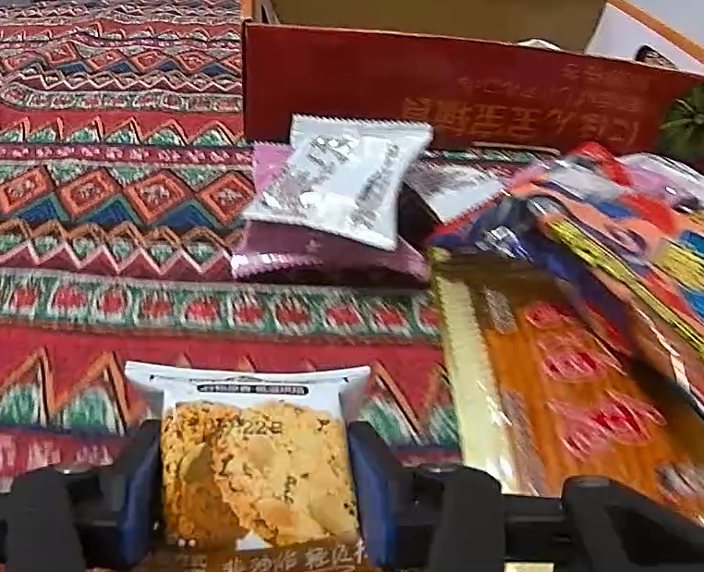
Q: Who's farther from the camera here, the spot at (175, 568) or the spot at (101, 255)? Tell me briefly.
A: The spot at (101, 255), by depth.
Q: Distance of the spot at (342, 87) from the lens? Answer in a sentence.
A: The spot at (342, 87) sits about 366 mm away.
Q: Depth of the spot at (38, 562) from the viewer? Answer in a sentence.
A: Its depth is about 70 mm.
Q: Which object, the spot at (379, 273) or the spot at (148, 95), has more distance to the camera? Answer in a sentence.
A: My answer is the spot at (148, 95).
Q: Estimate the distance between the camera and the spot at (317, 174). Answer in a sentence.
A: It's about 281 mm away.
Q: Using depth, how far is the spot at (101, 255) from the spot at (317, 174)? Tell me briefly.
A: Around 98 mm, point to point.
